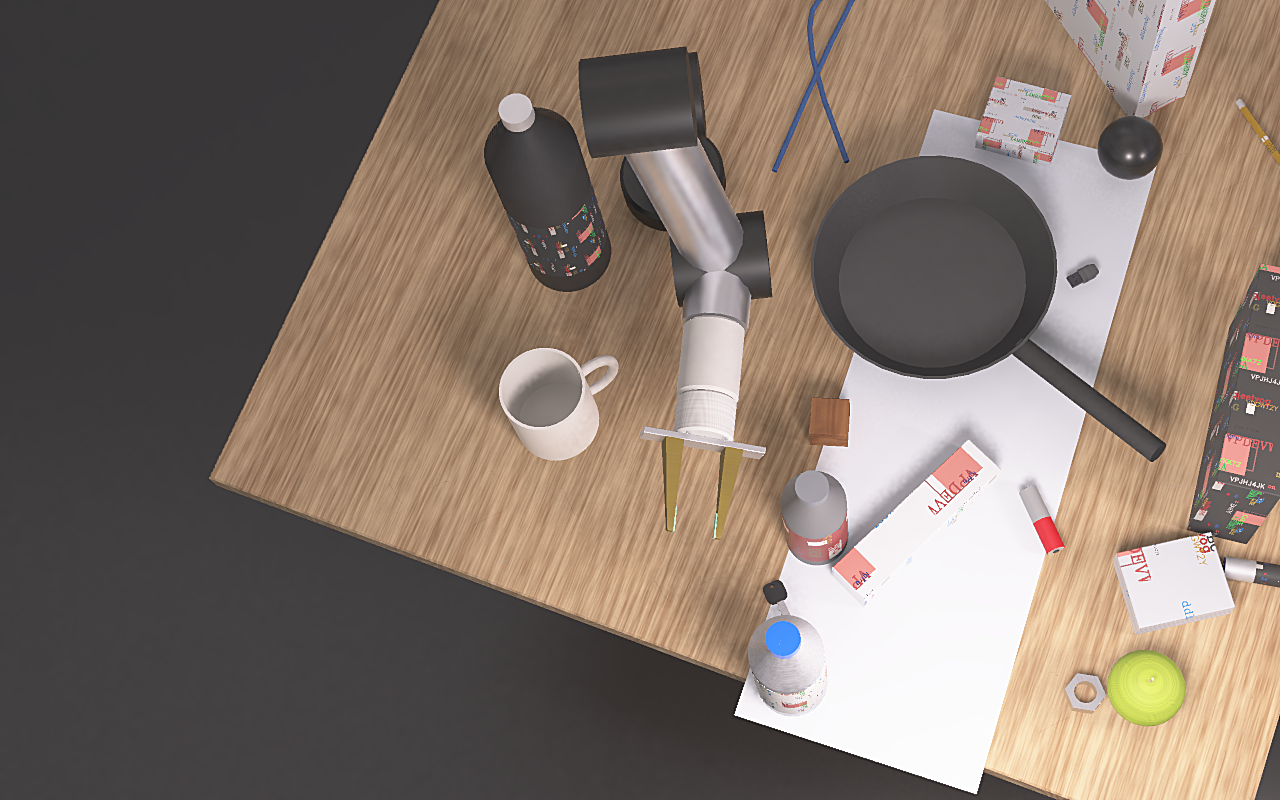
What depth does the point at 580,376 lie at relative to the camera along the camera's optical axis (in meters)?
1.79

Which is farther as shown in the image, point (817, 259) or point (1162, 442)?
point (817, 259)

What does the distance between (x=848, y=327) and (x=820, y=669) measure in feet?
1.26

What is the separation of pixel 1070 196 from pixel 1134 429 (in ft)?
0.94

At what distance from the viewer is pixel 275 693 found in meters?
2.71

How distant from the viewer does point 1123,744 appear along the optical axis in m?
1.68

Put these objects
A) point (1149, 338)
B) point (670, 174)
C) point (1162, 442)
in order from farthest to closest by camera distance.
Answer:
point (1149, 338) → point (1162, 442) → point (670, 174)

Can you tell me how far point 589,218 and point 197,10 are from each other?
5.223 ft

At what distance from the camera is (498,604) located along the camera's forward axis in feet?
8.90

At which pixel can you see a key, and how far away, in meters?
(776, 595), 1.759 meters

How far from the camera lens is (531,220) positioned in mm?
1737

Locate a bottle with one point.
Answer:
(788, 665)

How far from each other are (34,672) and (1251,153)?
6.215ft

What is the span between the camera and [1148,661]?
164.3 centimetres

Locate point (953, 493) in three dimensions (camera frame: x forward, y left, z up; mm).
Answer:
(1739, -297, -88)

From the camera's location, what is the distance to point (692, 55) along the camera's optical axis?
5.659 feet

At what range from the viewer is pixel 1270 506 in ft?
5.28

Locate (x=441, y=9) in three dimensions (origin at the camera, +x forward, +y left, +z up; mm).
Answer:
(2029, 219, 431)
